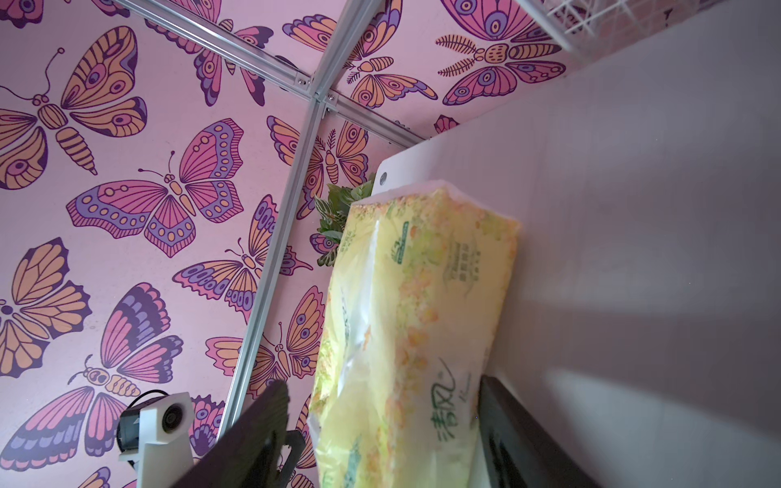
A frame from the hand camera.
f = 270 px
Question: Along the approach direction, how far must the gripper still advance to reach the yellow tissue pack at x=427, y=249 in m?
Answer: That'd be 0.023 m.

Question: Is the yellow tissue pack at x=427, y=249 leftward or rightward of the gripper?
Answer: Right!

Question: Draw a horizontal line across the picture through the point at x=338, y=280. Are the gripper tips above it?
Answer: No.

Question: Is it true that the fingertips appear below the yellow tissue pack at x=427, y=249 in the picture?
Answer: Yes.

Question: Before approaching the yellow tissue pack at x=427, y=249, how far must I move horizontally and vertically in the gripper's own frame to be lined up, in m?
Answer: The gripper should go 0.015 m right and 0.042 m up.

